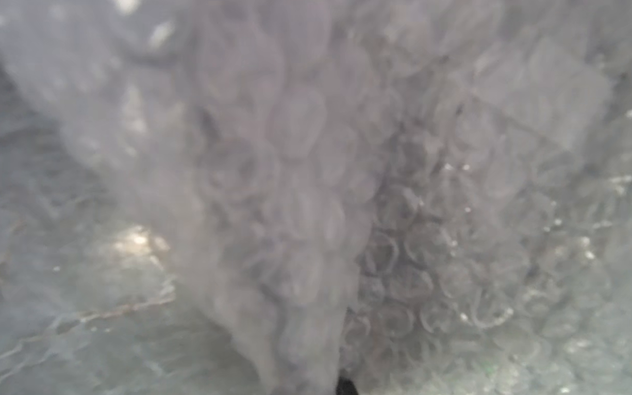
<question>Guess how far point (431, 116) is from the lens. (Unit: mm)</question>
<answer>68</answer>
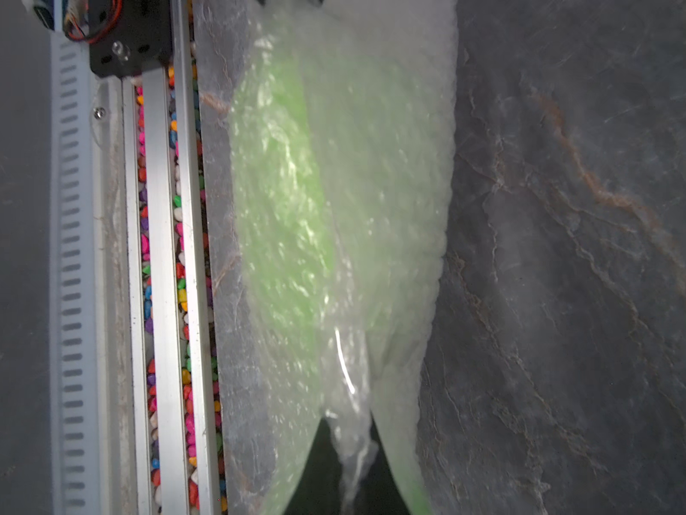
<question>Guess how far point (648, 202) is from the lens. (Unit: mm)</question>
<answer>170</answer>
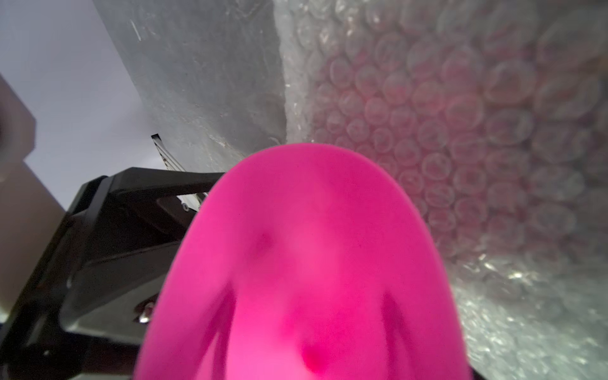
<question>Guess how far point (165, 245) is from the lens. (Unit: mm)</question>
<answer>101</answer>
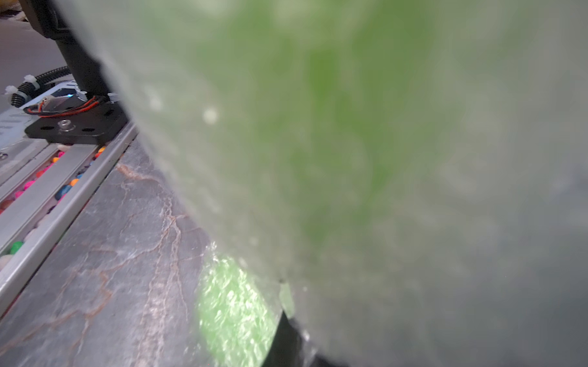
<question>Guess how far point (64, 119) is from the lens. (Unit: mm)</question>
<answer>236</answer>
